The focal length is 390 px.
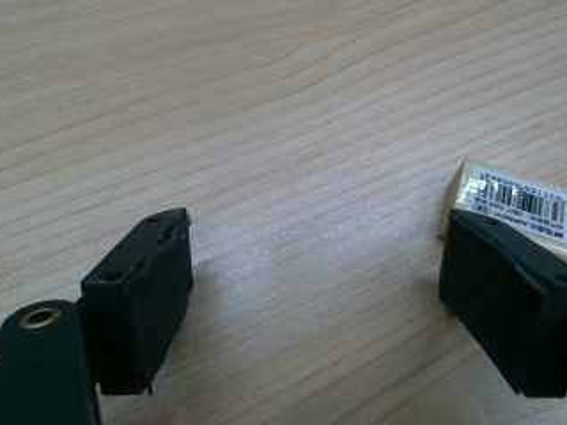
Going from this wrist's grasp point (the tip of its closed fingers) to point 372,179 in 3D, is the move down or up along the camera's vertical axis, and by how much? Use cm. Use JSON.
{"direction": "up", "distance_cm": 1.8}

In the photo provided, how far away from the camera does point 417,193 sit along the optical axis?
121 mm

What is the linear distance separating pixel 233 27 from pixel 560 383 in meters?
0.16

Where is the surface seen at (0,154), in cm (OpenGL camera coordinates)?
(-9.5, 1.9, -12.7)

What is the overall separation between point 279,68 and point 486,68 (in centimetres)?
8.1

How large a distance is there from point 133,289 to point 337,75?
4.54 inches

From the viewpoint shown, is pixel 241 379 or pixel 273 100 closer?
pixel 241 379

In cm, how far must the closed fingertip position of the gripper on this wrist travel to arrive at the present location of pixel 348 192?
2.0

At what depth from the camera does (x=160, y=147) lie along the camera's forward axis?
12.9 centimetres

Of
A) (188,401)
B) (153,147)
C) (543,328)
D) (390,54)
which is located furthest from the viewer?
(390,54)

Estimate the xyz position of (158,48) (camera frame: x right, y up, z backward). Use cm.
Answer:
(-5.0, 6.6, -15.4)

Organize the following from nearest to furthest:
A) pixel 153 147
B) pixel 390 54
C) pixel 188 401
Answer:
1. pixel 188 401
2. pixel 153 147
3. pixel 390 54

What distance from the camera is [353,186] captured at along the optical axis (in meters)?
0.12

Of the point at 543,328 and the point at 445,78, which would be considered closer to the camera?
the point at 543,328

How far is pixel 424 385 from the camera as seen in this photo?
0.09 meters

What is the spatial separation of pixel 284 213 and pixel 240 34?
87mm

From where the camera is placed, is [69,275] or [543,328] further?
[69,275]

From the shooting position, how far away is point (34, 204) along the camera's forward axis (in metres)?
0.12

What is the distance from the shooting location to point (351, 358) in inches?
3.83

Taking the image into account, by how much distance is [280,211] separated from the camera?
118mm

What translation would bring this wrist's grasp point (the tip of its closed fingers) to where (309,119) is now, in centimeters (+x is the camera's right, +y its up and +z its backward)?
(0.1, 4.0, -2.2)

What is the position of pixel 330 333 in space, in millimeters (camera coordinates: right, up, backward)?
(12, -32, -100)

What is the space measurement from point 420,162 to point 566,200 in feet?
0.14

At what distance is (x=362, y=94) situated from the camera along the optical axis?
0.14 metres

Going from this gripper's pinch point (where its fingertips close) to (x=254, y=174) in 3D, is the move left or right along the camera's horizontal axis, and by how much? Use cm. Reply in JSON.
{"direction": "left", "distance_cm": 1.8}

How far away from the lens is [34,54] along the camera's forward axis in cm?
15.2

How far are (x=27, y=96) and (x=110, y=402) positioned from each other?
116 mm
